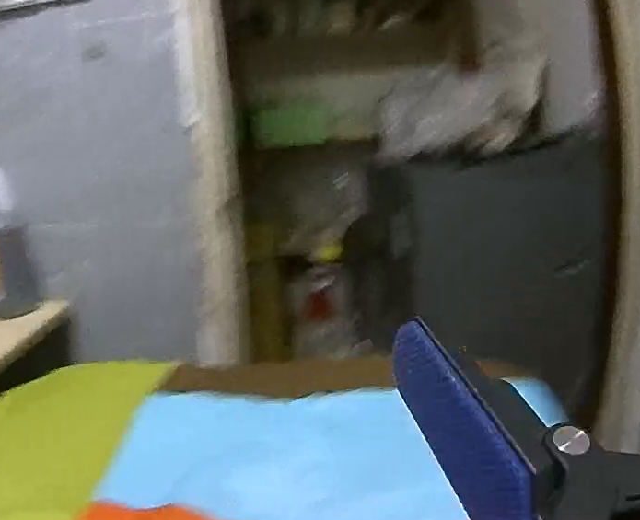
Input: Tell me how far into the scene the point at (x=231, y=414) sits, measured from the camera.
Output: 18.4 in
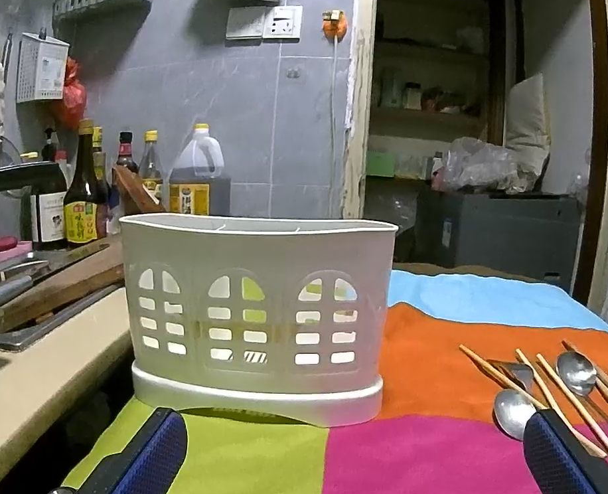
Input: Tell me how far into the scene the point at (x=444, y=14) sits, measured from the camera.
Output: 76.7 in
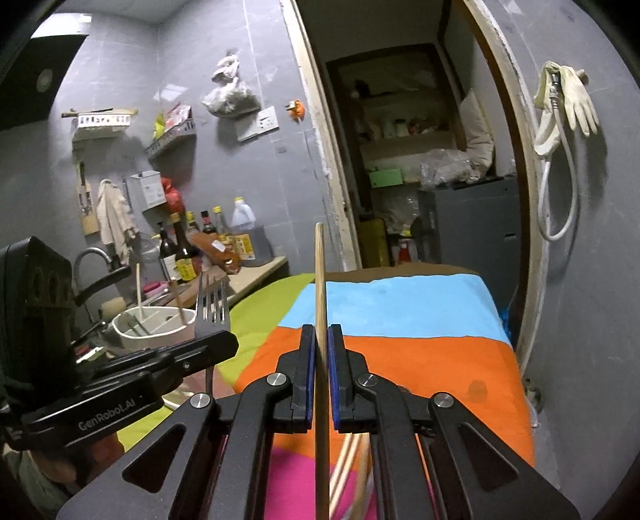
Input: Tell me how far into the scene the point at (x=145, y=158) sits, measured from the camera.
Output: 32.7 in
